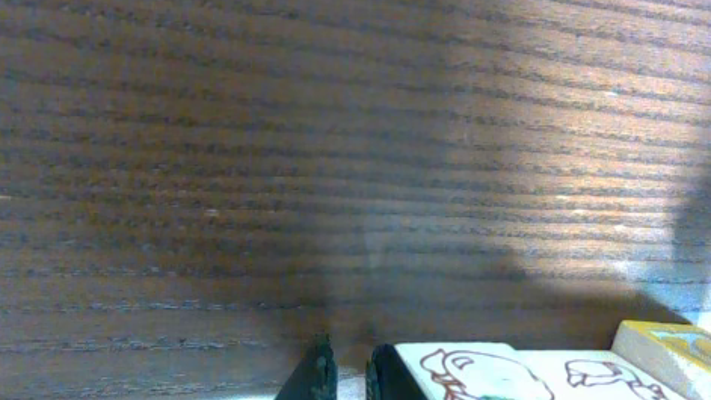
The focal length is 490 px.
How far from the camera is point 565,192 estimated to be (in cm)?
10.8

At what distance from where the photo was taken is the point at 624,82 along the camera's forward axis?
0.346 feet

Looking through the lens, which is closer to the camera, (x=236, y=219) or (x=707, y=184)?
(x=236, y=219)

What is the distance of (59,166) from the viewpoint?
0.243 ft

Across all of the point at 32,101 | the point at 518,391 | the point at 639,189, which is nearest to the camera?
the point at 32,101

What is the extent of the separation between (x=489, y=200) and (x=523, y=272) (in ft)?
0.066

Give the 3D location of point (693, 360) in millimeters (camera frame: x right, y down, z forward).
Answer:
(71, 34, 103)

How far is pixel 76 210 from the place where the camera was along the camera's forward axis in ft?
0.250

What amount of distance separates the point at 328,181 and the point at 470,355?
4.8cm

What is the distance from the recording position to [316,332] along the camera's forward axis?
0.096 metres

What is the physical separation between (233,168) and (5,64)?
0.116 feet

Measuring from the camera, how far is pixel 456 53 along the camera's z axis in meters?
0.091

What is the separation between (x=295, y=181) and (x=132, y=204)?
27 millimetres

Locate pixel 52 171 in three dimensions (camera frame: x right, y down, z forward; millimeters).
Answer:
(-46, -4, 74)

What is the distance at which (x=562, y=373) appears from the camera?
10.2cm

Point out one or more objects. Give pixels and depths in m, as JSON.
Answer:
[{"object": "table", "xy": [319, 104], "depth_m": 0.085}]

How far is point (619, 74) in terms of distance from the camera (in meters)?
0.105

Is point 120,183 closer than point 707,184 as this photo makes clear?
Yes
